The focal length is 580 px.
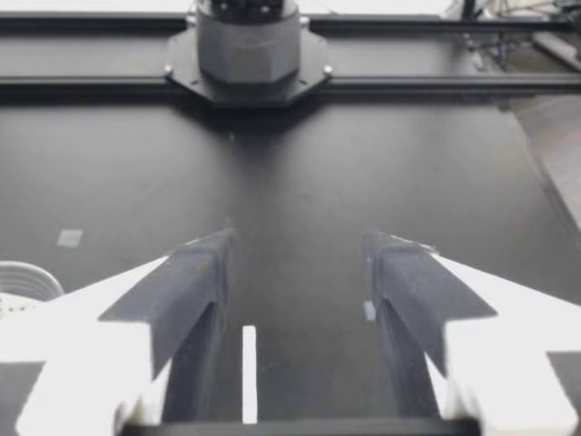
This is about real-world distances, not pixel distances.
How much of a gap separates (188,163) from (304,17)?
0.335 metres

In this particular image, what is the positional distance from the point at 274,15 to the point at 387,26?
23.9cm

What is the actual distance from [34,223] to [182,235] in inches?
5.32

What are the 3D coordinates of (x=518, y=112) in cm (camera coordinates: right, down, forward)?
(27.0, -13.2, 74.3)

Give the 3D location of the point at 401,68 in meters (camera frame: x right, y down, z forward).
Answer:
(0.120, -0.189, 0.749)

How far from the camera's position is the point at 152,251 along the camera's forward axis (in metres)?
0.511

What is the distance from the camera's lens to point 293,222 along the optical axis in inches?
21.49

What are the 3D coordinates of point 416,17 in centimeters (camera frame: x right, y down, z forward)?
(15.5, -28.4, 83.2)

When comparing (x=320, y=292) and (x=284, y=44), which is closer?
(x=320, y=292)

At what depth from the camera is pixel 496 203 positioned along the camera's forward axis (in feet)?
1.907

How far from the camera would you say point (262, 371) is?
0.436 m

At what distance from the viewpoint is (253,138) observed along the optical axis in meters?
0.629

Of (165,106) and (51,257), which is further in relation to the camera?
(165,106)

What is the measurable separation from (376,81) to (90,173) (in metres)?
0.348

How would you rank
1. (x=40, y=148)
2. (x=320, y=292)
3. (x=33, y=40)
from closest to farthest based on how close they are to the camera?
(x=320, y=292)
(x=40, y=148)
(x=33, y=40)

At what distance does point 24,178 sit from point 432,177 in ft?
1.339

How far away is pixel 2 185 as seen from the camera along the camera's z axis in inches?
21.97

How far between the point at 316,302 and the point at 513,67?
0.557 meters

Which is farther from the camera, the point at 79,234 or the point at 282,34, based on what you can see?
the point at 282,34

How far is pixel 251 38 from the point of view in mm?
633

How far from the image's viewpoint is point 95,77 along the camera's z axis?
665mm

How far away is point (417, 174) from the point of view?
0.604 metres

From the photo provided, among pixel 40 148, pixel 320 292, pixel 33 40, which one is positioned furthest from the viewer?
pixel 33 40
